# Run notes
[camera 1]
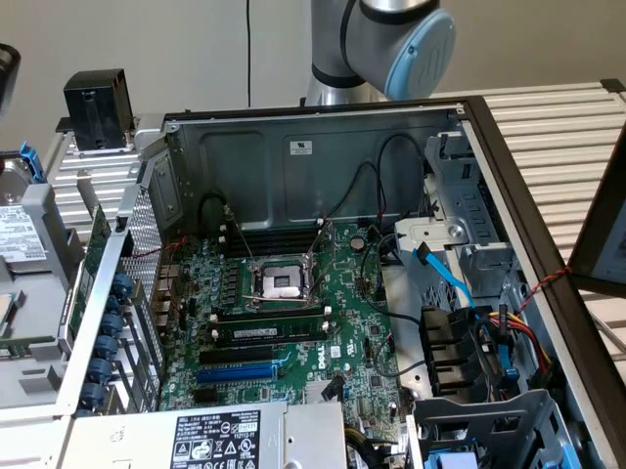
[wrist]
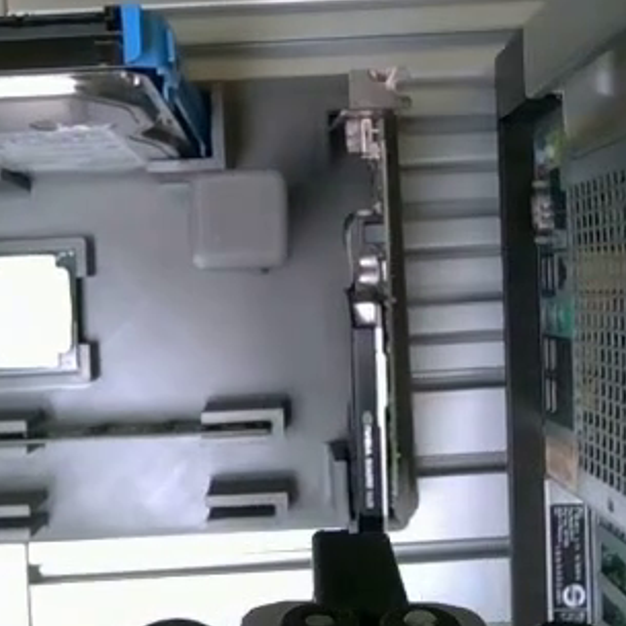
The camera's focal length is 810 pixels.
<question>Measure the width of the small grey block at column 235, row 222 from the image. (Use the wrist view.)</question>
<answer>About 2.8 cm.</answer>
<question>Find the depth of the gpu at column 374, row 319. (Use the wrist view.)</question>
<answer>About 29.3 cm.</answer>
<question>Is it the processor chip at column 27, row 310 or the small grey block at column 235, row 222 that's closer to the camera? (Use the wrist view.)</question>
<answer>The small grey block.</answer>
